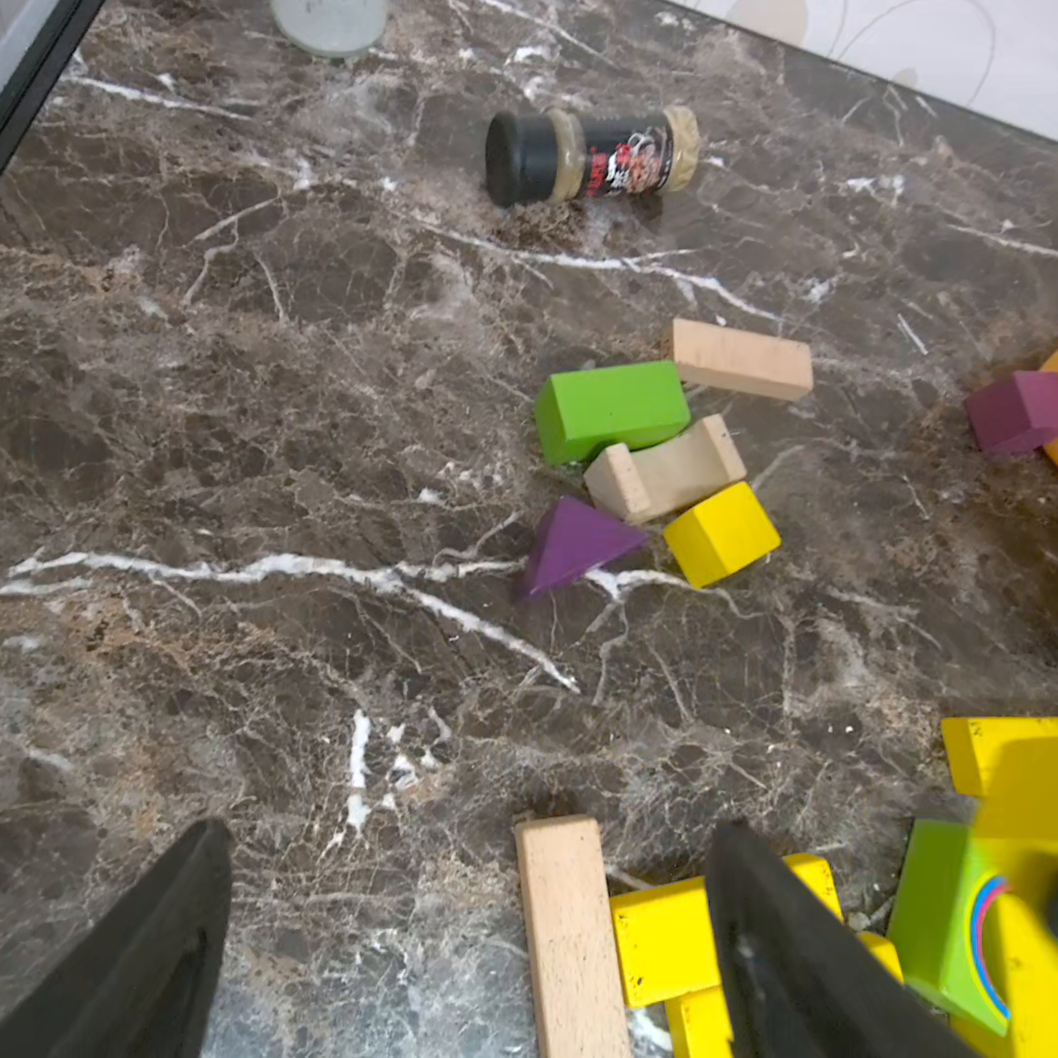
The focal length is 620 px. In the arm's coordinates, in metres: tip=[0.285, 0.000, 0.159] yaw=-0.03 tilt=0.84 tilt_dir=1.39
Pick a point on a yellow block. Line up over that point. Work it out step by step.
Yellow block: at (722, 535)
Going straight down, the gripper lands at: (401, 792)
Offset right in the picture ~ 0.128 m
Offset up in the picture ~ 0.093 m
Picture right, in the arm's axes = (cos(yaw), sin(yaw)) = (cos(-0.03), sin(-0.03)) = (1.000, -0.030)
Picture up, in the arm's axes = (-sin(yaw), cos(yaw)) = (0.030, 1.000)
Move = offset right * picture right + offset up * picture up = 0.128 * (1.000, -0.030) + 0.093 * (0.030, 1.000) = (0.131, 0.089) m
Target = tip + move = (0.285, 0.000) + (0.131, 0.089) = (0.416, 0.089) m
Length of the move = sqrt(0.131**2 + 0.089**2) = 0.158 m
Already lined up (within 0.02 m)? 0.158 >= 0.02, so no
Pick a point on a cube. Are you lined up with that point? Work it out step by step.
Cube: at (1022, 412)
Going straight down, the gripper lands at: (401, 792)
Offset right in the picture ~ 0.305 m
Offset up in the picture ~ 0.164 m
Picture right, in the arm's axes = (cos(yaw), sin(yaw)) = (cos(-0.03), sin(-0.03)) = (1.000, -0.030)
Picture up, in the arm's axes = (-sin(yaw), cos(yaw)) = (0.030, 1.000)
Move = offset right * picture right + offset up * picture up = 0.305 * (1.000, -0.030) + 0.164 * (0.030, 1.000) = (0.310, 0.155) m
Target = tip + move = (0.285, 0.000) + (0.310, 0.155) = (0.595, 0.155) m
Length of the move = sqrt(0.310**2 + 0.155**2) = 0.347 m
Lined up (within 0.02 m)? 0.347 >= 0.02, so no
